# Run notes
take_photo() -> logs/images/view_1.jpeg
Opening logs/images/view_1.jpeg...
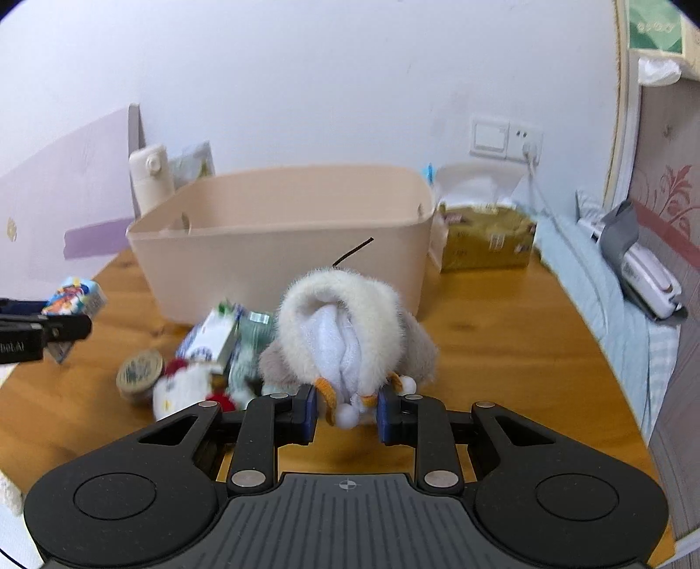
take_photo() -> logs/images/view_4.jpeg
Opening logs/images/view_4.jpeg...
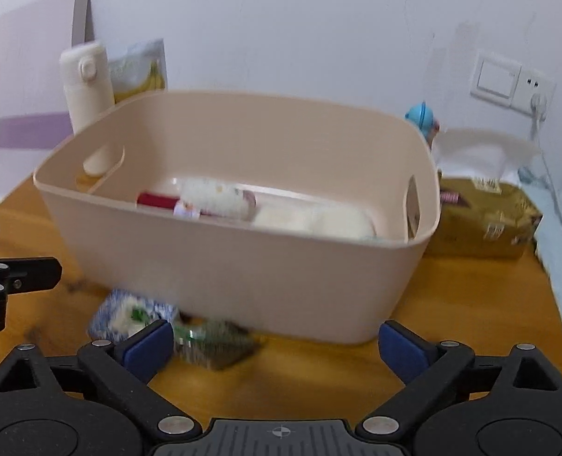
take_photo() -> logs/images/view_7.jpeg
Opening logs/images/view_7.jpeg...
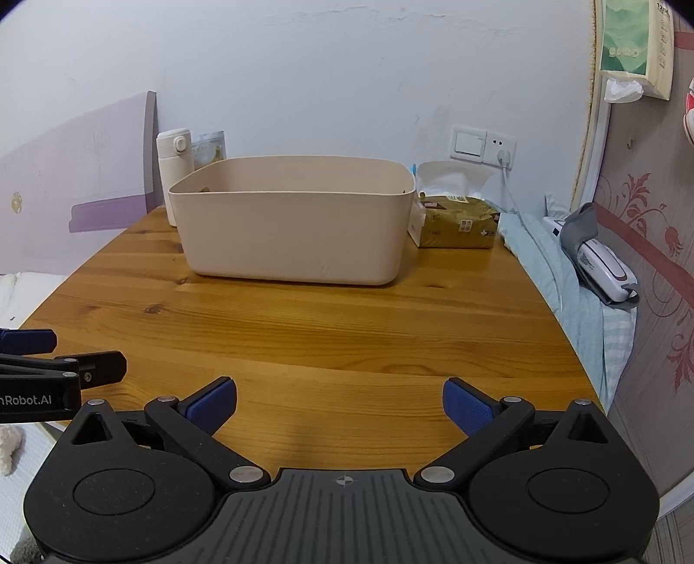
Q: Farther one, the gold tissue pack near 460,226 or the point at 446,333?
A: The gold tissue pack near 460,226.
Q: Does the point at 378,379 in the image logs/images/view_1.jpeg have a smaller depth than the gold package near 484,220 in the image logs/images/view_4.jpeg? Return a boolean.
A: True
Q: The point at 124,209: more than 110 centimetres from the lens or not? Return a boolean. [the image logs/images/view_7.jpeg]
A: False
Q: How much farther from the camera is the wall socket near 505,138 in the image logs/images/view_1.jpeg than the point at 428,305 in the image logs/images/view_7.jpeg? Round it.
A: 22 centimetres.
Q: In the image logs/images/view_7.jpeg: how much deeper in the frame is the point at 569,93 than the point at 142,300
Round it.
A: 20 centimetres.
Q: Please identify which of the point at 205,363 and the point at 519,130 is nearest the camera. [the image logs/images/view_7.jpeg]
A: The point at 205,363.
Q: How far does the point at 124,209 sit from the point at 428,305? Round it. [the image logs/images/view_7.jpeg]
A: 83 centimetres.
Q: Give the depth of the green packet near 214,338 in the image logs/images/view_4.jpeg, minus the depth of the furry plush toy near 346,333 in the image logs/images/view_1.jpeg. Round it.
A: 10 centimetres.
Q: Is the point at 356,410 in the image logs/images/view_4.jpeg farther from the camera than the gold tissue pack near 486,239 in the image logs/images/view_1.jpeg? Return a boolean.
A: False
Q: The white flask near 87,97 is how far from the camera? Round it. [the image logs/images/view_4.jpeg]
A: 35 centimetres.
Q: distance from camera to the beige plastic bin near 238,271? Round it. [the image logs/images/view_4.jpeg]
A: 19 centimetres.
